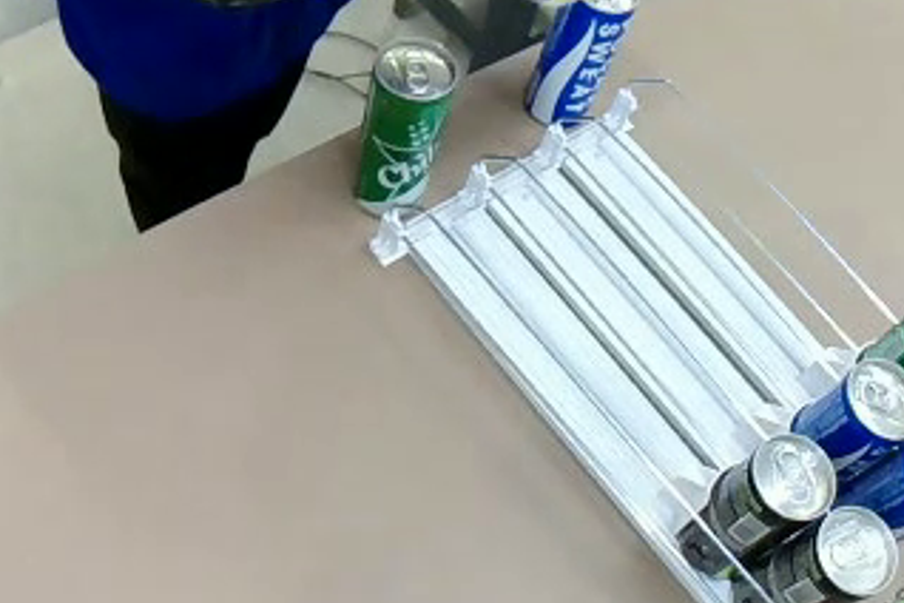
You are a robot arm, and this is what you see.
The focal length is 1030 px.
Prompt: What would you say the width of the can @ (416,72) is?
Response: About 4.9 cm, judging by the image.

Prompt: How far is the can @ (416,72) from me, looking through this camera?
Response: Its depth is about 60.9 cm.

